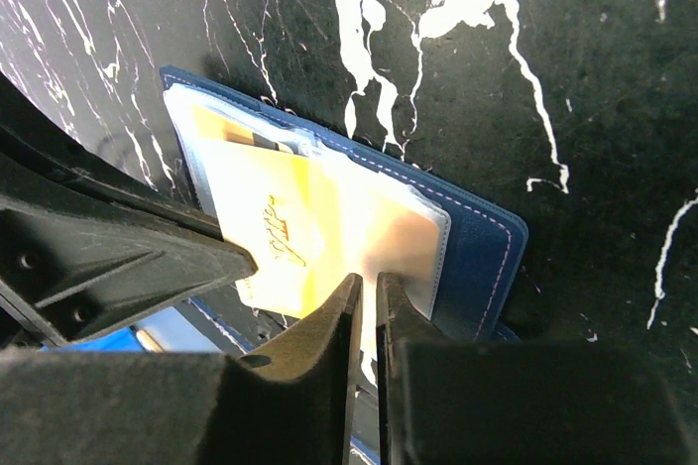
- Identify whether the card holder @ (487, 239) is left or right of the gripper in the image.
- Right, I think.
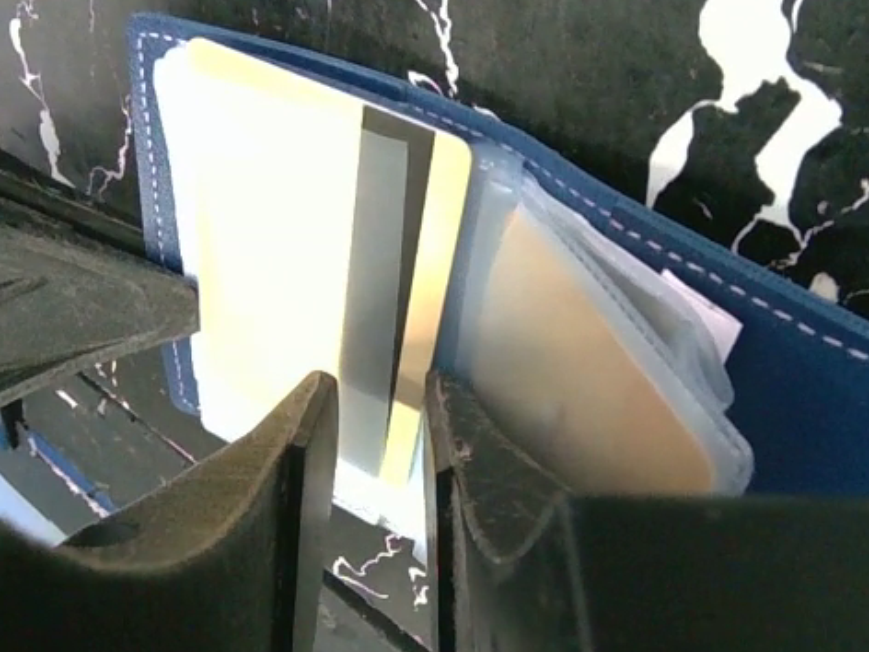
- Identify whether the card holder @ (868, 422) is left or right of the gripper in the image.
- Right, I think.
